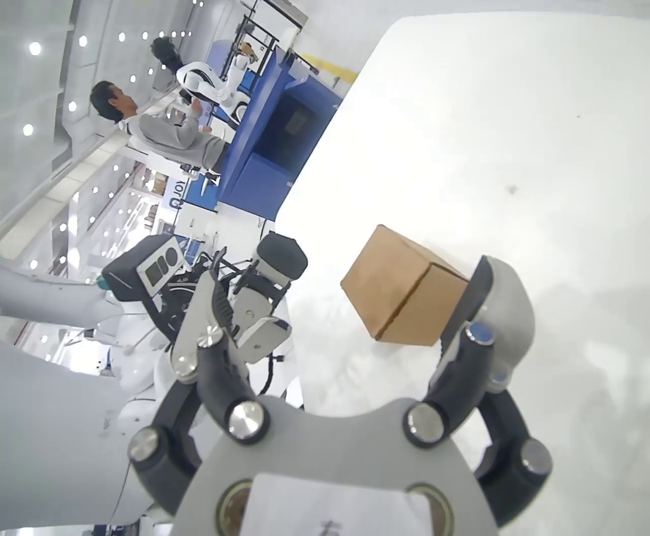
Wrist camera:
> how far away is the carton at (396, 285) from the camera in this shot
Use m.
0.204
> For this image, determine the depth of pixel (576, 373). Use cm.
15.9
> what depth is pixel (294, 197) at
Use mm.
663
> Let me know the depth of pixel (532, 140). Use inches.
8.9
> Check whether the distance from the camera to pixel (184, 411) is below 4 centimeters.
Nope
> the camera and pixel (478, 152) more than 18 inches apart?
Nope
